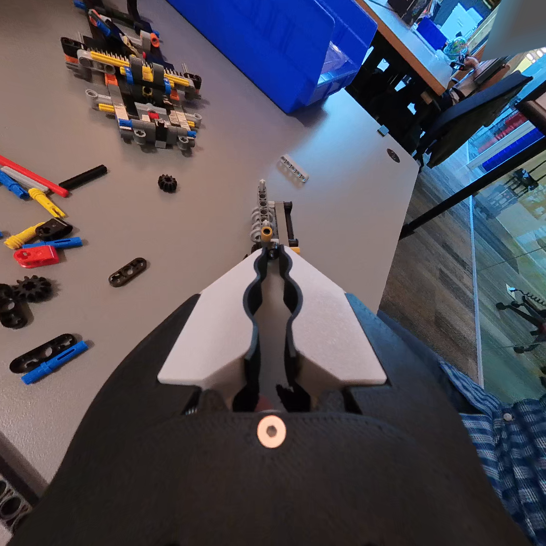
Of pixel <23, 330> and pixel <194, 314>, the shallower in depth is pixel <194, 314>.
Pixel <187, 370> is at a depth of seven centimetres.
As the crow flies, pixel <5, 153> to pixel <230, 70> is twenty-seven centimetres.
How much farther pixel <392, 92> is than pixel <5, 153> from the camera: one hundred fifty-one centimetres.
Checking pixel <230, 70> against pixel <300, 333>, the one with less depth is pixel <300, 333>.
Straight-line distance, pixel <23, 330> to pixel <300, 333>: thirteen centimetres.
